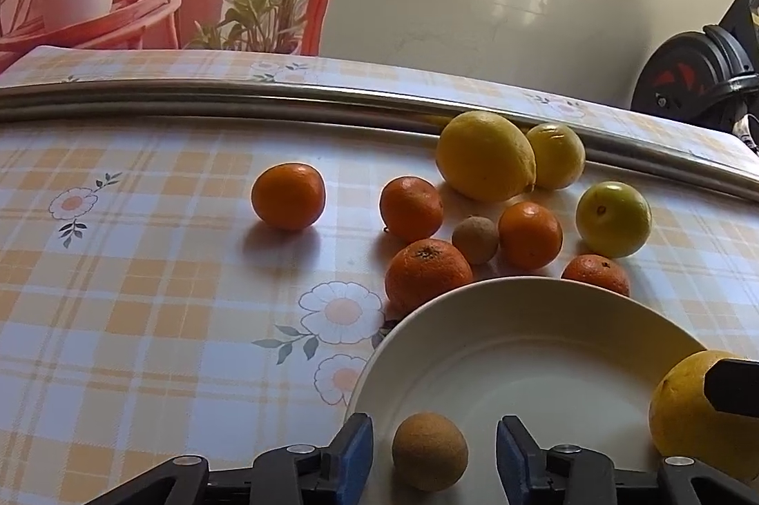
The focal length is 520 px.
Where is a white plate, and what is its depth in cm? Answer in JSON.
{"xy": [565, 356], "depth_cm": 23.7}
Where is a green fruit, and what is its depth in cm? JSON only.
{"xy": [612, 212], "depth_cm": 28.9}
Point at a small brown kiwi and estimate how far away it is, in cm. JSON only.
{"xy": [427, 446], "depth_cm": 16.7}
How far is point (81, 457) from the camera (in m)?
0.15
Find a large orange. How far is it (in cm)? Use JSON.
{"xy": [289, 194], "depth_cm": 24.6}
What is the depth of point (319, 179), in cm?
25.6
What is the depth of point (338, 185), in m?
0.30
